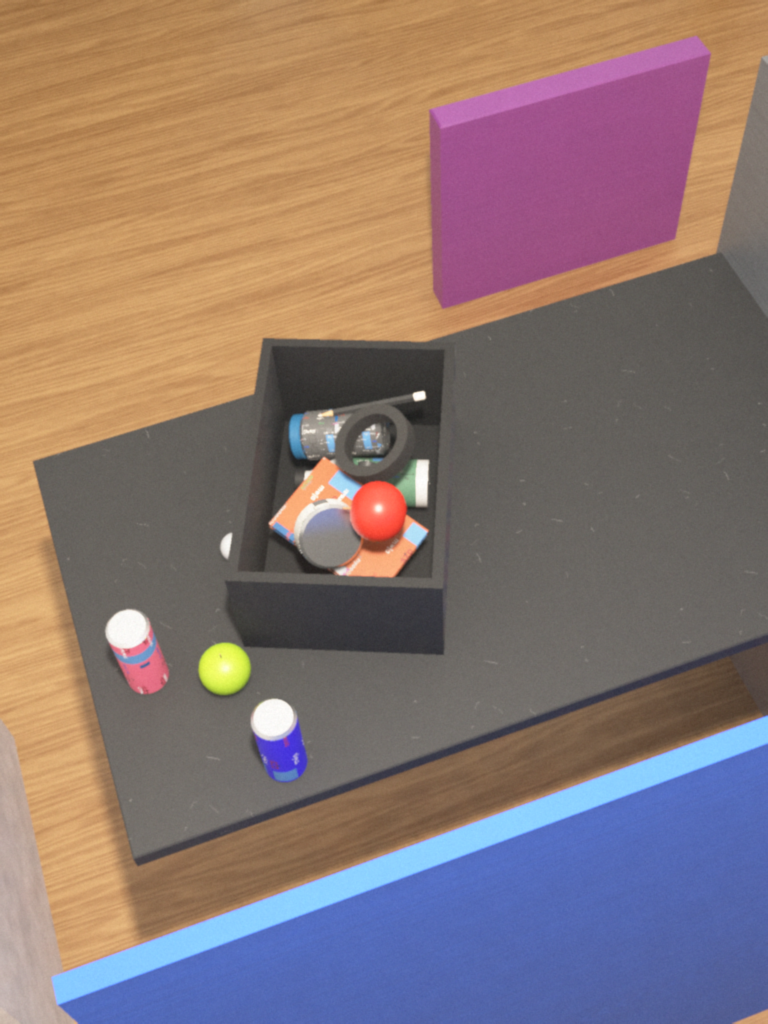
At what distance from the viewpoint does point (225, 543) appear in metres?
1.73

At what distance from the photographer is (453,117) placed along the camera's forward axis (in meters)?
2.62

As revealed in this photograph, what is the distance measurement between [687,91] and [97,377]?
1.45 m

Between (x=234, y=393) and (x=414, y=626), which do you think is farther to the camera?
(x=234, y=393)

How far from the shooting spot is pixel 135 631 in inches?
61.21

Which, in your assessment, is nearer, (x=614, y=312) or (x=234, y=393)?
(x=614, y=312)

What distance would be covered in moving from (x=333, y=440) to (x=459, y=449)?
0.680 feet

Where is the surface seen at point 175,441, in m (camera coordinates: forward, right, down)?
(1.878, -0.302, -0.102)

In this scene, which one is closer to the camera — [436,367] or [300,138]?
[436,367]

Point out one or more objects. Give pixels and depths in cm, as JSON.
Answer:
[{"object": "pencil", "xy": [386, 402], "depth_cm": 172.6}]

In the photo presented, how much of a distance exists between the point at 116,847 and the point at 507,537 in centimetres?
106.9

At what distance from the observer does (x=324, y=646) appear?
1.67m

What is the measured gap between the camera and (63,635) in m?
2.62

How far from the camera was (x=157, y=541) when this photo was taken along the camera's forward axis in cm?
178.4

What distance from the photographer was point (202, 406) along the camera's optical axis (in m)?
2.93

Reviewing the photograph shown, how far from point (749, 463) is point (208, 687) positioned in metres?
0.81

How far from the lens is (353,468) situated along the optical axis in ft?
5.47

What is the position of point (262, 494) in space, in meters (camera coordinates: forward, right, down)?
(1.712, -0.160, -0.023)
